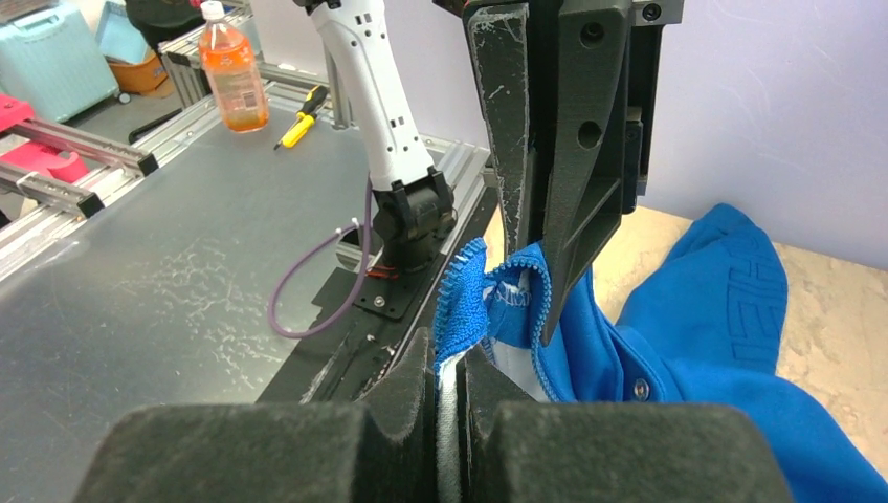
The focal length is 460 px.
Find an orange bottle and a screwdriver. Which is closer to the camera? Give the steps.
Orange bottle: at (232, 67), depth: about 83.5 cm
Screwdriver: at (295, 116), depth: about 97.5 cm
Depths: 83.5 < 97.5
Answer: orange bottle
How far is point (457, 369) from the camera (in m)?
0.113
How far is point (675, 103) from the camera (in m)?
0.645
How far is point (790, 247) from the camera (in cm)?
70.6
